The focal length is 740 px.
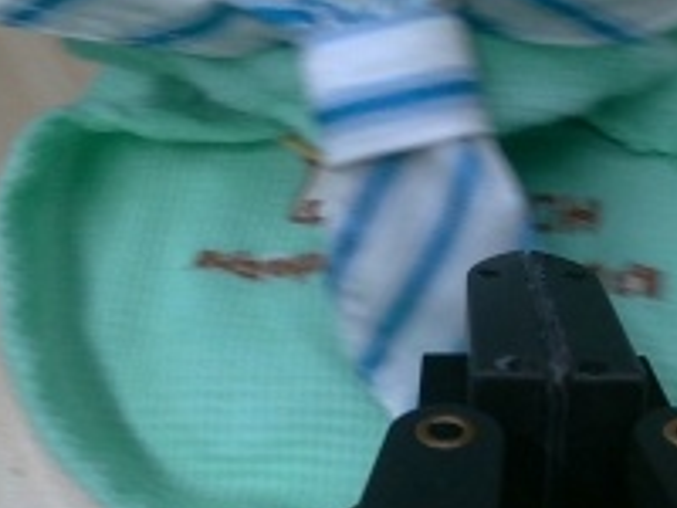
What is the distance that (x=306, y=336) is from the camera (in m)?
0.155

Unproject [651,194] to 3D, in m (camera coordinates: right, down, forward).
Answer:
(0.068, -0.013, 0.153)

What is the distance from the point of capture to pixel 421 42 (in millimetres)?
129

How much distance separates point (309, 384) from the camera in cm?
15.0

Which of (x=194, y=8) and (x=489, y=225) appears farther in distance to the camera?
(x=194, y=8)

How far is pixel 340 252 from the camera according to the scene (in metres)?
0.112

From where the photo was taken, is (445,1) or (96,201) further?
(96,201)

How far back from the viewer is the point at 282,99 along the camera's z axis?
15.6 centimetres

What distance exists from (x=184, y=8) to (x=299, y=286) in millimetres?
59

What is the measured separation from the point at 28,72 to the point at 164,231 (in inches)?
2.86

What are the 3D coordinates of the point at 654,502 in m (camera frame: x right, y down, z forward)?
(0.026, 0.021, 0.058)

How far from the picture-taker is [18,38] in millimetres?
224

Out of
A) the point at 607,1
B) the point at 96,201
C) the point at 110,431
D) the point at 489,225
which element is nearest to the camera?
the point at 489,225

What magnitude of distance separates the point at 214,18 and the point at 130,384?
0.247ft

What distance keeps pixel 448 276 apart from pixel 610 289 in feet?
0.184

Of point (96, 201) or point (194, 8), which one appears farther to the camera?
point (96, 201)

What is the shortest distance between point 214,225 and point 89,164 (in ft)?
0.126

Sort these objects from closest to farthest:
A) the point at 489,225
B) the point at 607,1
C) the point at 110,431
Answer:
the point at 489,225, the point at 607,1, the point at 110,431

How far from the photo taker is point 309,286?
0.161 metres

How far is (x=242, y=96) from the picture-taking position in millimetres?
160

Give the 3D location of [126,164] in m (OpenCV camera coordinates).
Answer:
(-0.050, -0.022, 0.189)

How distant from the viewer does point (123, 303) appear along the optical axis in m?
0.170

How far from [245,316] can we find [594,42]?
0.090 metres
